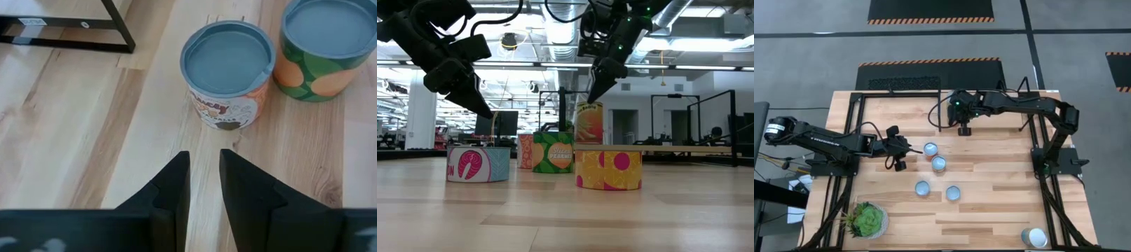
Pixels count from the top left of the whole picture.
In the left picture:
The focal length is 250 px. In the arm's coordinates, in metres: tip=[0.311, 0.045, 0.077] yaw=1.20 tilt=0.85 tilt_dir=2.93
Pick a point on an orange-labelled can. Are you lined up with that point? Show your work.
Orange-labelled can: pixel (228, 70)
Where the gripper would land if it went straight down: (216, 196)
Error right in the image ≈ 0.017 m
Error up in the image ≈ 0.077 m
Image right, in the arm's axes = (cos(yaw), sin(yaw)) = (cos(1.20), sin(1.20)) = (0.362, 0.932)
Image up, in the arm's axes = (-sin(yaw), cos(yaw)) = (-0.932, 0.362)
Move = error right × image right + error up × image up = 0.017 × (0.362, 0.932) + 0.077 × (-0.932, 0.362) = (-0.066, 0.044) m
Target = tip + move = (0.311, 0.045) + (-0.066, 0.044) = (0.245, 0.089) m
Length of the move = √((-0.066)² + 0.044²) = 0.079 m
Lined up (within 0.02 m)? 0.079 ≥ 0.02, so no
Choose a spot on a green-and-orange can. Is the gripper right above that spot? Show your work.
Green-and-orange can: pixel (330, 39)
Where the gripper would land if it went straight down: (216, 196)
Error right in the image ≈ 0.087 m
Error up in the image ≈ 0.090 m
Image right, in the arm's axes = (cos(yaw), sin(yaw)) = (cos(1.20), sin(1.20)) = (0.362, 0.932)
Image up, in the arm's axes = (-sin(yaw), cos(yaw)) = (-0.932, 0.362)
Move = error right × image right + error up × image up = 0.087 × (0.362, 0.932) + 0.090 × (-0.932, 0.362) = (-0.052, 0.114) m
Target = tip + move = (0.311, 0.045) + (-0.052, 0.114) = (0.259, 0.159) m
Length of the move = √((-0.052)² + 0.114²) = 0.125 m
Lined up (within 0.02 m)? 0.125 ≥ 0.02, so no
